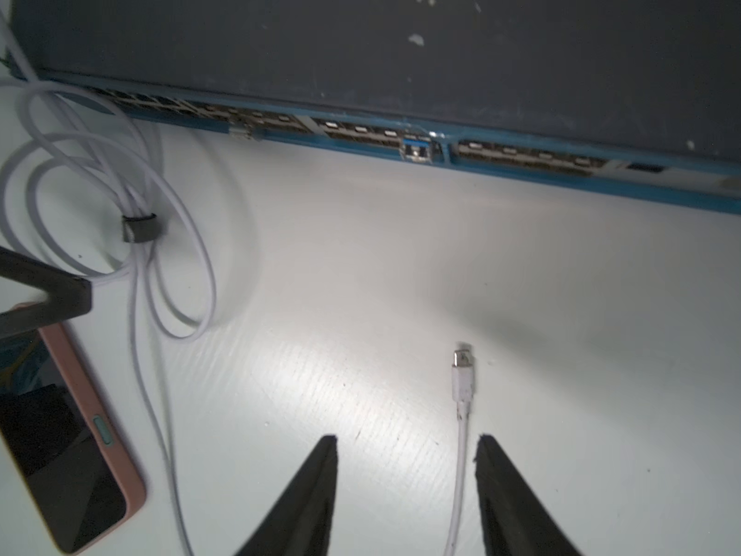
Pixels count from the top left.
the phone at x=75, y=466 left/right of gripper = left
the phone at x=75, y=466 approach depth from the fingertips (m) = 0.064
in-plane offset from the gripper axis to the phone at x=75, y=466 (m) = left: 0.216, then down: 0.106
